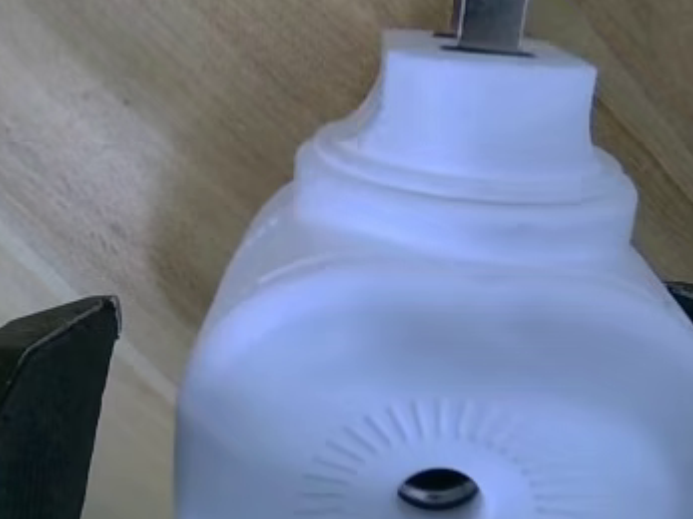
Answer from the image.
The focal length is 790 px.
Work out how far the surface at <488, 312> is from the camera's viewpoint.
7.2cm.
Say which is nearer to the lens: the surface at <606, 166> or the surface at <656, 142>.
The surface at <606, 166>.
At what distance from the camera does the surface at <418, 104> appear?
7.3cm.
